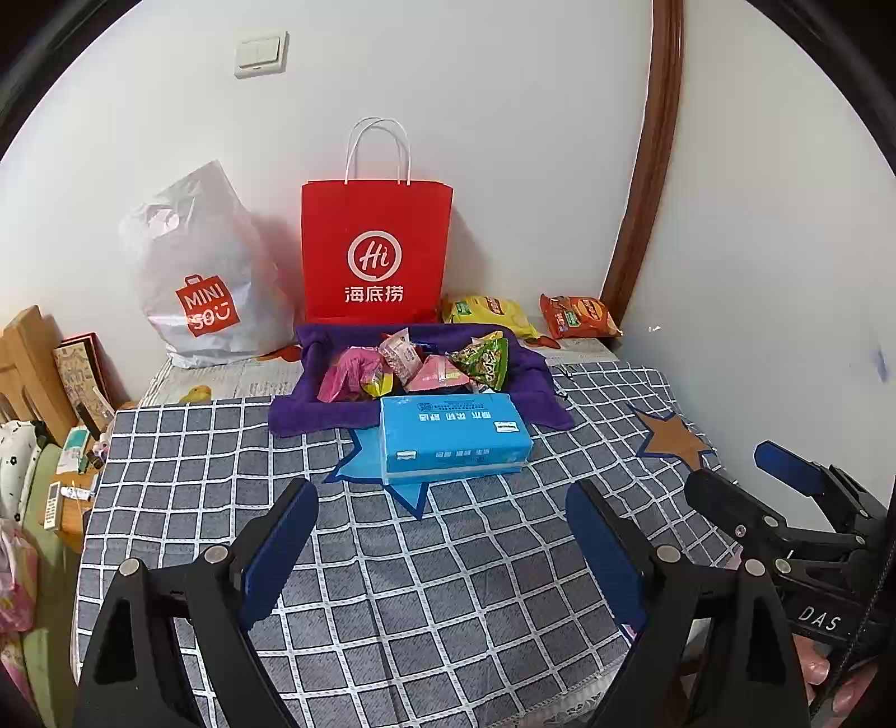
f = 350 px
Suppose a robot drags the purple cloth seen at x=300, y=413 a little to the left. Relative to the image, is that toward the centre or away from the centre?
away from the centre

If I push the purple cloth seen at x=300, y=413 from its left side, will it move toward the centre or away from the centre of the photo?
toward the centre

